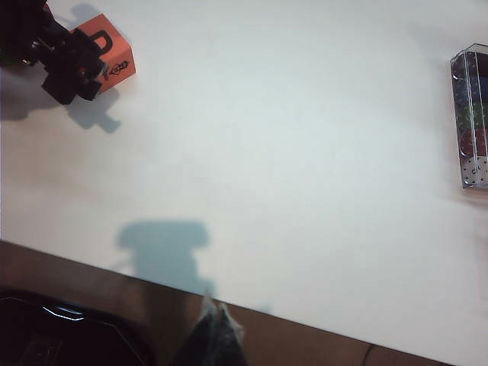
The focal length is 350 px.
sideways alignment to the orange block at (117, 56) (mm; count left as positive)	137
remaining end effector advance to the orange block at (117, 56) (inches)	13
